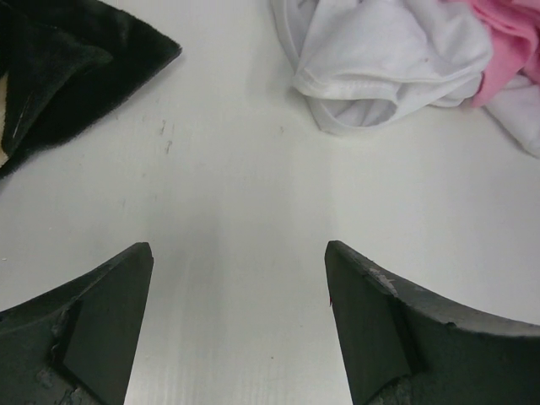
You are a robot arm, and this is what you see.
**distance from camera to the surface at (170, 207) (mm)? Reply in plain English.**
Approximately 248 mm.

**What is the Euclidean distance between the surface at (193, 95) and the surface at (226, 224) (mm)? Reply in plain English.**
Just about 106 mm.

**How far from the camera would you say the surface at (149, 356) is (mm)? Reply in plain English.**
The camera is 217 mm from the surface at (149, 356).

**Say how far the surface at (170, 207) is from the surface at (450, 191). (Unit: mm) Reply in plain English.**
About 234 mm.

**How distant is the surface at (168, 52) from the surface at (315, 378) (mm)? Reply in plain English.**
The distance is about 250 mm.

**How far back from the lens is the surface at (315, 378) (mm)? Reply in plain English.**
Roughly 242 mm.

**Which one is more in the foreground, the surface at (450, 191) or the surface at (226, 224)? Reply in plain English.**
The closer one is the surface at (226, 224).

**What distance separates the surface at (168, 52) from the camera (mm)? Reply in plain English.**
Depth: 263 mm.

